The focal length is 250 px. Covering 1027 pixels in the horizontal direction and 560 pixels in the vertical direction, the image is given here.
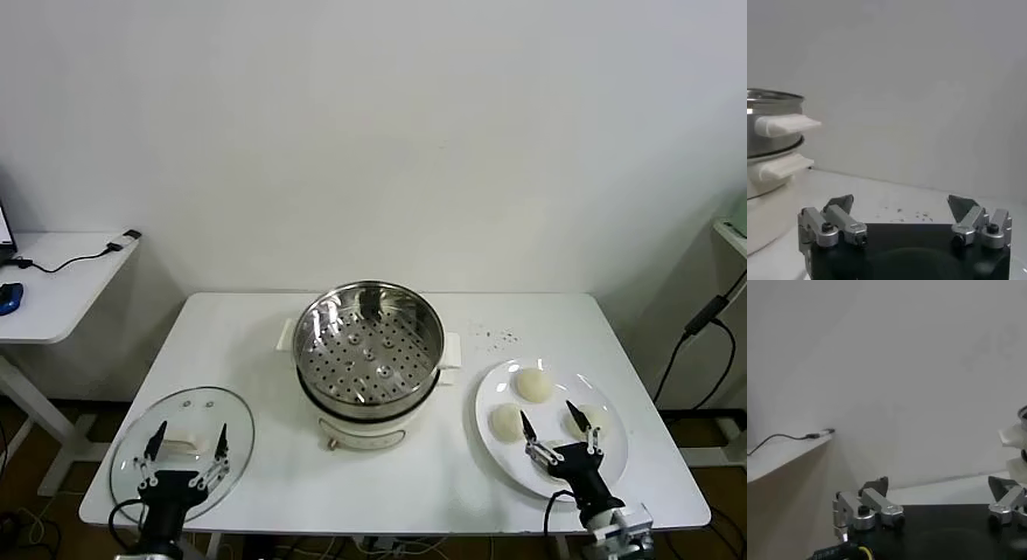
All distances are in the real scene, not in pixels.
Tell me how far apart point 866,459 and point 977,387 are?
1.283 ft

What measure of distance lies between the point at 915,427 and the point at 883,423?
95 millimetres

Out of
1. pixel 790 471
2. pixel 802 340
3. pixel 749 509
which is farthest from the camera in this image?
pixel 749 509

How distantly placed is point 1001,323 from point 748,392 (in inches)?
29.79

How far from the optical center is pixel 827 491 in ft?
2.709

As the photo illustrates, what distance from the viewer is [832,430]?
77.5cm

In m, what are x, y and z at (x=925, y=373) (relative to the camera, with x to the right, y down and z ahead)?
(0.109, -0.129, 0.694)

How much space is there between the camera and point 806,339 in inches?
29.46

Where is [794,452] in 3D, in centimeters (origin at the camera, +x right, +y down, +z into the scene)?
(-20.7, 7.6, 60.6)

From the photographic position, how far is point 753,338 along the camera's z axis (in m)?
0.781

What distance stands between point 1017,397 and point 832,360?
0.532 m

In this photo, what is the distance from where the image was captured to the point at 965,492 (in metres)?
0.631

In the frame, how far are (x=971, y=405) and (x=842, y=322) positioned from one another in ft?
1.396

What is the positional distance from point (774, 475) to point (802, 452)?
0.288 m

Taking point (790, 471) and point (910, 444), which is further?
point (790, 471)

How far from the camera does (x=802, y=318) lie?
0.740 metres

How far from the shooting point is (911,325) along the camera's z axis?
0.679 metres

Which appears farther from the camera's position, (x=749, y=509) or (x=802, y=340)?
(x=749, y=509)

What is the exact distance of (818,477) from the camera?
822mm

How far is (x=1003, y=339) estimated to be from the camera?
630mm

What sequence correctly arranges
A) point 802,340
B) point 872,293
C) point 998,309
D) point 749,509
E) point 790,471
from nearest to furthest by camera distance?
point 998,309 < point 872,293 < point 802,340 < point 790,471 < point 749,509

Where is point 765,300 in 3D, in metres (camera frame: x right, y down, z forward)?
(-0.332, -0.333, 0.753)

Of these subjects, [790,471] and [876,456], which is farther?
[790,471]
